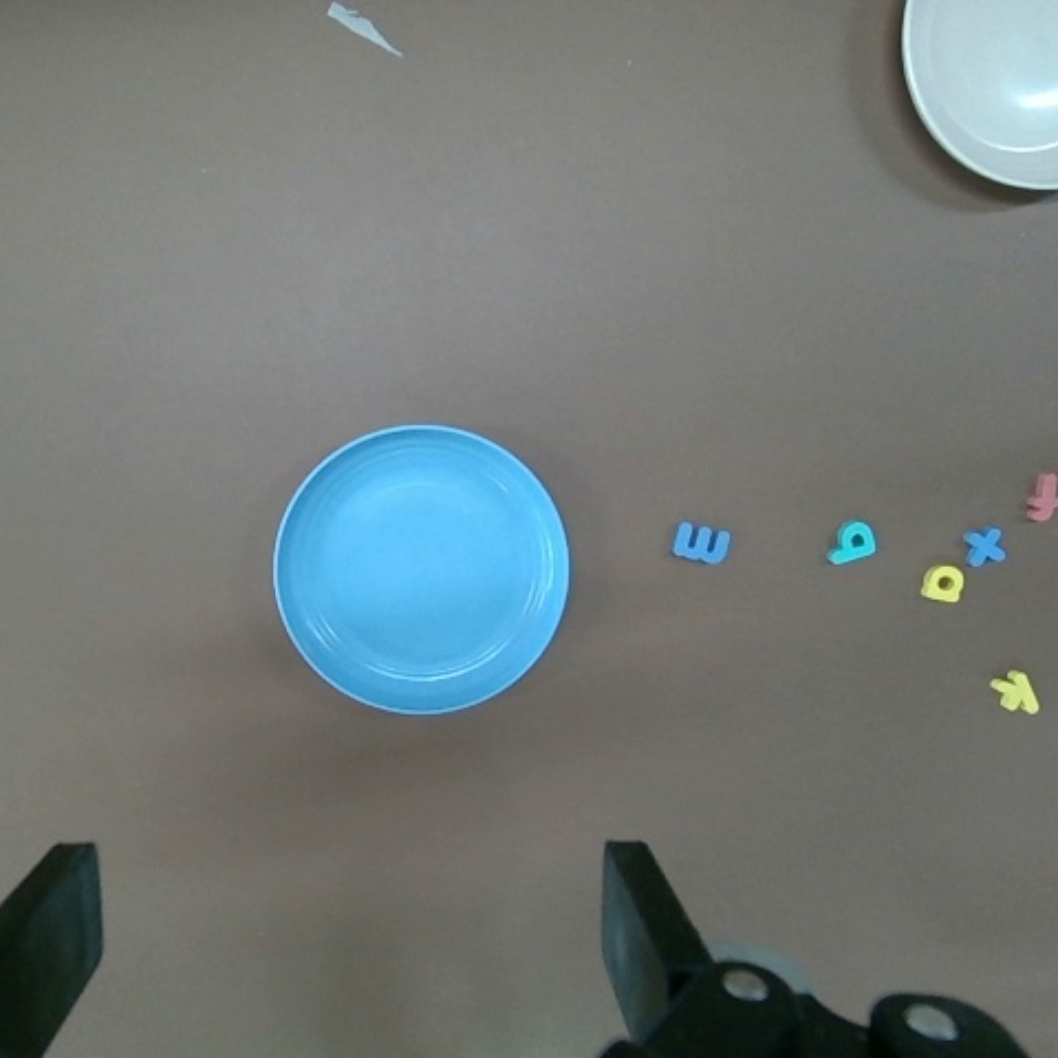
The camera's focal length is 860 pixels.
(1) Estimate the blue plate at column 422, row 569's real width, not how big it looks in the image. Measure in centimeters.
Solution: 19.7 cm
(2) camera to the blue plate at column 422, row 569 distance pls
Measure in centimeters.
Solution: 58.8 cm
